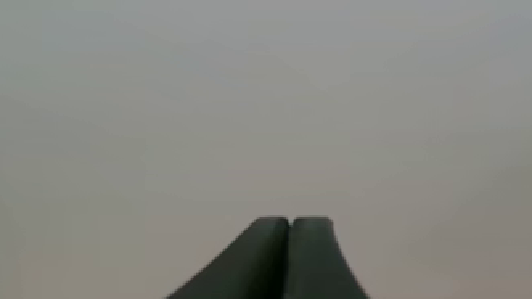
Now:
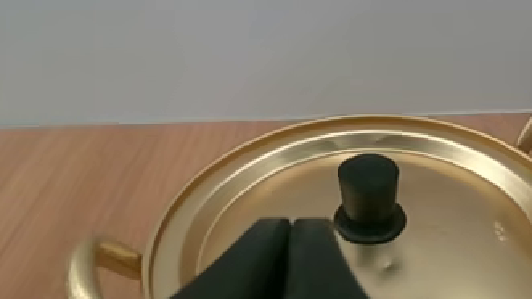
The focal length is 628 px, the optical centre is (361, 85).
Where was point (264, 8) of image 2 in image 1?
[338, 229]
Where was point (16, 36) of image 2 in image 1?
[109, 249]
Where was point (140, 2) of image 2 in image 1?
[224, 221]
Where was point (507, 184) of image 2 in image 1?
out of view
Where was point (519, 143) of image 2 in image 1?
out of view
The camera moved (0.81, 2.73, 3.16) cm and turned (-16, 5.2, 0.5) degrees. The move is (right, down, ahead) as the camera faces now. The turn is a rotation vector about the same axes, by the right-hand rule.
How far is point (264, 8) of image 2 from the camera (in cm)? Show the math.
In image 1: (338, 229)
Lens distortion: small
Without the rotation = (338, 229) rotated by (16, -5.2, -0.5) degrees = (282, 52)
Disparity in y = 52 − 8 = 44 px
Pixels from centre = 52 − 85 = -33 px
Depth = (focal length × move down − pixels from centre × move ahead) ÷ disparity = (628 × 2.73 − (-33) × 3.16) ÷ 44 = (1714.44 − (-104.28)) ÷ 44 = 1818.72 ÷ 44 = 41.3 cm
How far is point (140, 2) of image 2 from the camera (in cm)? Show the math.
In image 1: (224, 221)
Lens distortion: small
Without the rotation = (224, 221) rotated by (16, -5.2, -0.5) degrees = (167, 46)
Disparity in y = 46 − 2 = 44 px
Pixels from centre = 46 − 85 = -39 px
Depth = (focal length × move down − pixels from centre × move ahead) ÷ disparity = (628 × 2.73 − (-39) × 3.16) ÷ 44 = (1714.44 − (-123.24)) ÷ 44 = 1837.68 ÷ 44 = 41.8 cm
